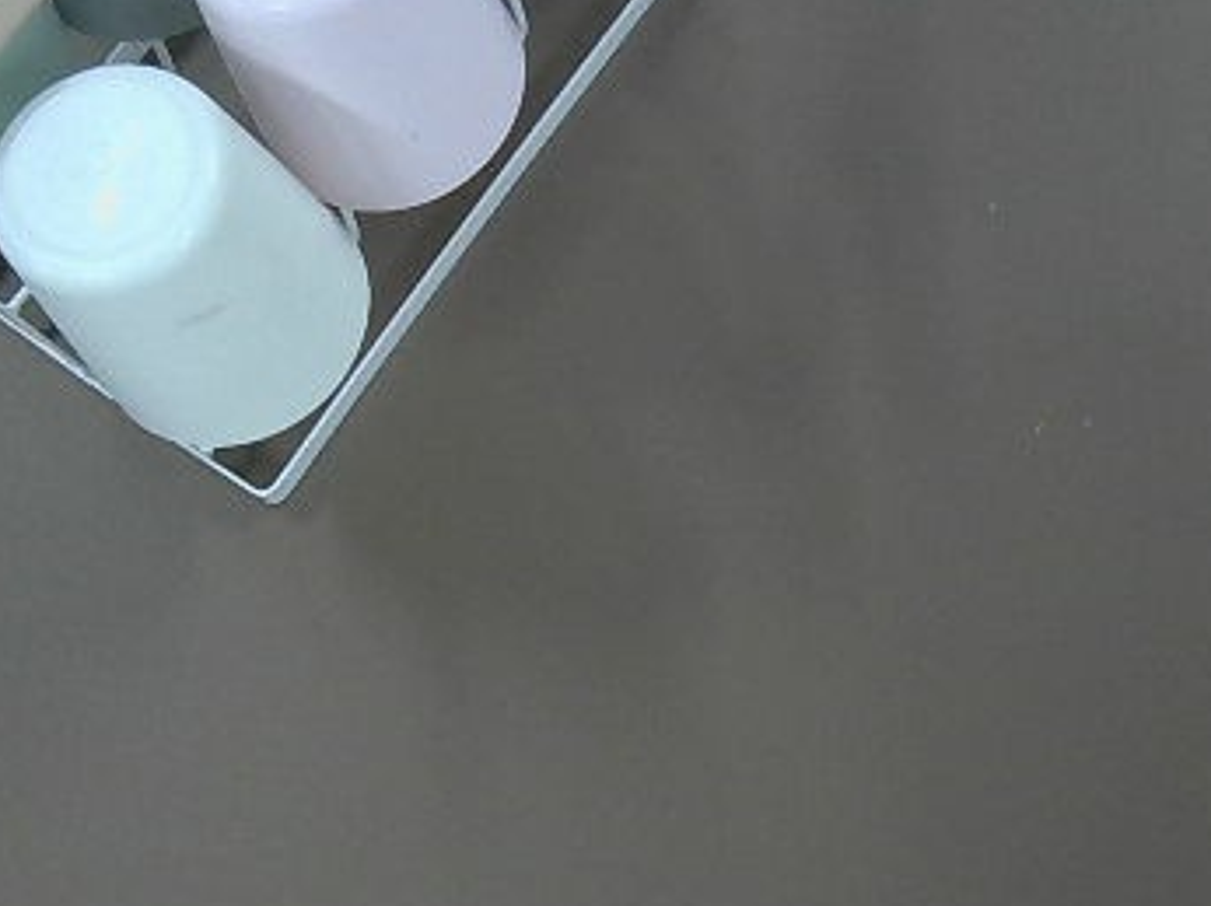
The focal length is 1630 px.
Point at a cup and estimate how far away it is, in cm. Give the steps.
Pixel: (183, 264)
Edges: (26, 110), (318, 402)
Span in the image = √((318 − 26)² + (402 − 110)²) = 413 px
Actual span ≈ 10.0 cm
Distance = focal length × actual span ÷ span in the image = 1630 × 10.0 ÷ 413 = 39.5 cm
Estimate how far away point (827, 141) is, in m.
0.524
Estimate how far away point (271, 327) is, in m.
0.392
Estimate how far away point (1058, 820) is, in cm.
48.3
